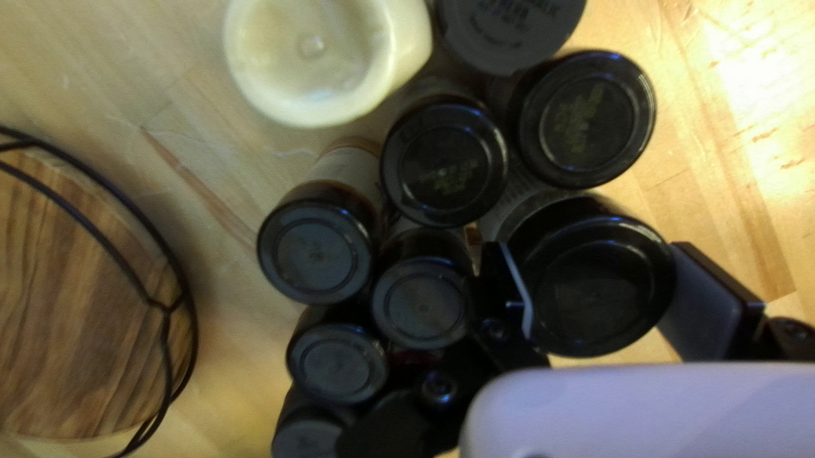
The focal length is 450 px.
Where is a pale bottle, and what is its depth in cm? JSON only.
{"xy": [327, 55], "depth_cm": 11.0}
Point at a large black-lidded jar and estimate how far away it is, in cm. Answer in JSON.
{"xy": [594, 284], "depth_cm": 14.8}
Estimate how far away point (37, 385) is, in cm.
30.3
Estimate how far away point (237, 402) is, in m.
0.34
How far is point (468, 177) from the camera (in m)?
0.15
